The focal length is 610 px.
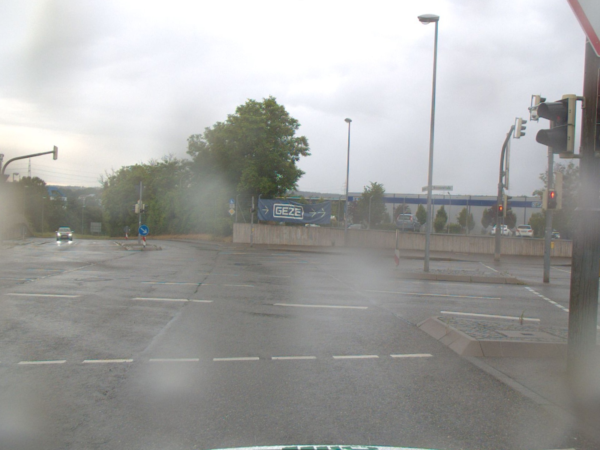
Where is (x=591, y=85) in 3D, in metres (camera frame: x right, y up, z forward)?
(3.01, 1.37, 6.27)

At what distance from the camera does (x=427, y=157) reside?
19.8 meters

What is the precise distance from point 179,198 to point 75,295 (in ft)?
199

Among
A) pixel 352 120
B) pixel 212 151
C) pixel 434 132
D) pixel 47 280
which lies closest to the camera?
pixel 47 280

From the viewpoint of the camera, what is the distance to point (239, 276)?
17788mm

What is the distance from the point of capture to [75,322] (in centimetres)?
952

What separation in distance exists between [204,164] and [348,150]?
834 inches

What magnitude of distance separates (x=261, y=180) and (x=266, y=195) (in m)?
1.80

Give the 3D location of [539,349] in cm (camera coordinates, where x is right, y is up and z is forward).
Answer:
(293, -146, 744)

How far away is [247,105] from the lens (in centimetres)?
4786

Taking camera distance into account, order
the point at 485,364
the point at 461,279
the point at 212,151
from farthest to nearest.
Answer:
the point at 212,151, the point at 461,279, the point at 485,364

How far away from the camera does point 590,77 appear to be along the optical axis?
20.7ft

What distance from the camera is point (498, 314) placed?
35.6 ft

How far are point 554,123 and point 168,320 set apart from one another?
20.4 feet

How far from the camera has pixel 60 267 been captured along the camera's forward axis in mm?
21133

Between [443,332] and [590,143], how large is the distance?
10.4 feet

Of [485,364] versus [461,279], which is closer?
[485,364]

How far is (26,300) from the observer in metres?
12.0

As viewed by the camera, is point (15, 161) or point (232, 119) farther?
point (232, 119)

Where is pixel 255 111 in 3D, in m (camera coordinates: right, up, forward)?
(-3.59, 8.62, 48.39)

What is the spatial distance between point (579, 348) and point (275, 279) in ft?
36.6

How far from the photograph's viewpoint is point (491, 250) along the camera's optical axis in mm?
34219
